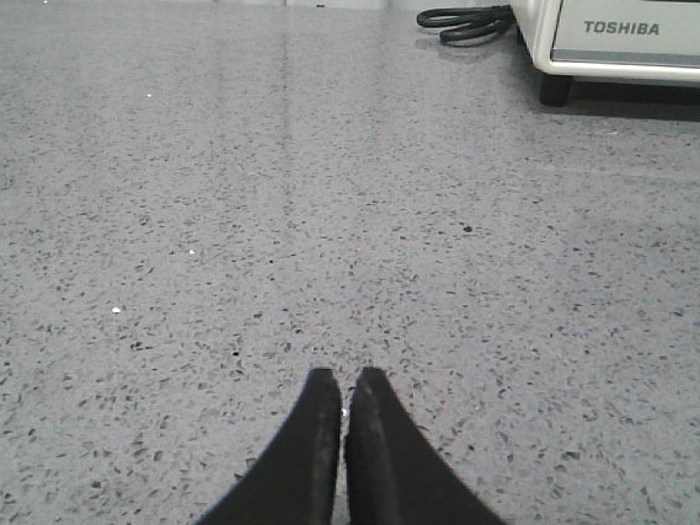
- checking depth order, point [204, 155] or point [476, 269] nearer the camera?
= point [476, 269]
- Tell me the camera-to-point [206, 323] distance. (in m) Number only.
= 0.213
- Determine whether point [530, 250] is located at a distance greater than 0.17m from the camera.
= yes
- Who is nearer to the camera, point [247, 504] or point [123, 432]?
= point [247, 504]
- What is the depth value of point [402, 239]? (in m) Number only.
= 0.258
